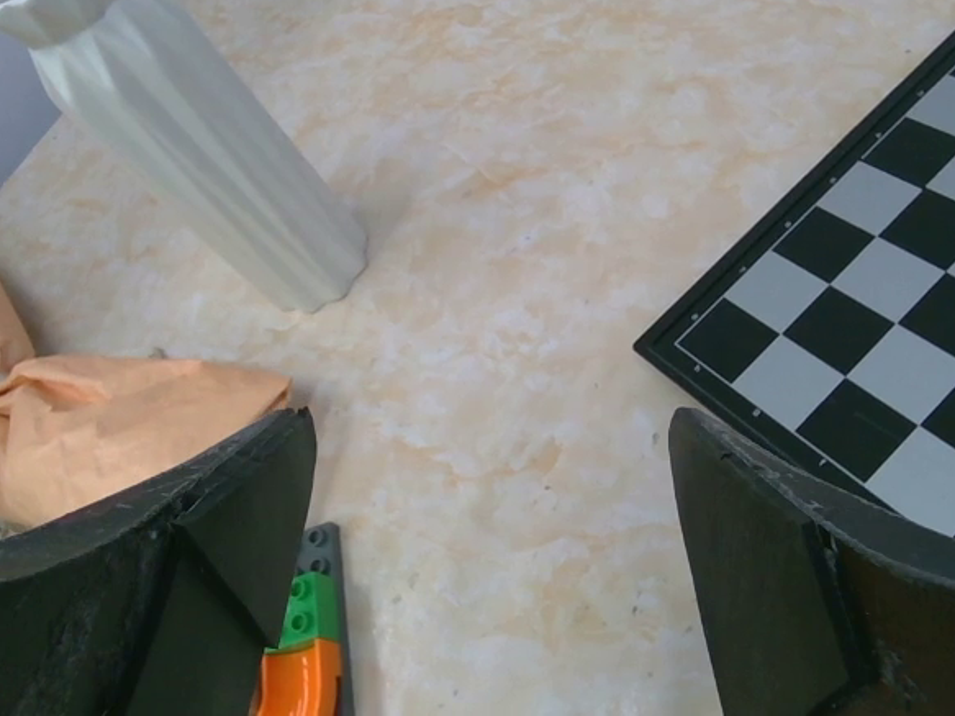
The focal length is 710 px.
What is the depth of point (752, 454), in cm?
11.5
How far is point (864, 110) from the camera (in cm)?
41.5
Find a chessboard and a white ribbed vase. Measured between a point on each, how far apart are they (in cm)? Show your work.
Chessboard: at (936, 331), depth ~ 31.5 cm
White ribbed vase: at (140, 77), depth ~ 33.1 cm
Difference in the image plane ~ 38.4 cm
Depth difference = 33.1 - 31.5 = 1.6 cm
Total distance = sqrt(difference in the image plane**2 + depth difference**2) = sqrt(38.4**2 + 1.6**2) = 38.4 cm
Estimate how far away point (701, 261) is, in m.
0.40
